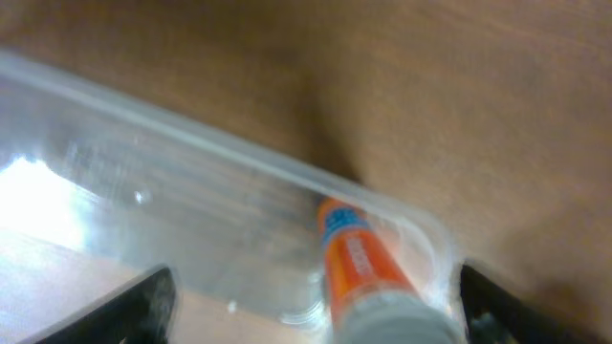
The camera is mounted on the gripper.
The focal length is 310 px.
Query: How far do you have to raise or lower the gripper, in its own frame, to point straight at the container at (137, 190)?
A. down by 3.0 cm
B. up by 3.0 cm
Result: A
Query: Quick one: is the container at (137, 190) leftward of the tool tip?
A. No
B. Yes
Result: B
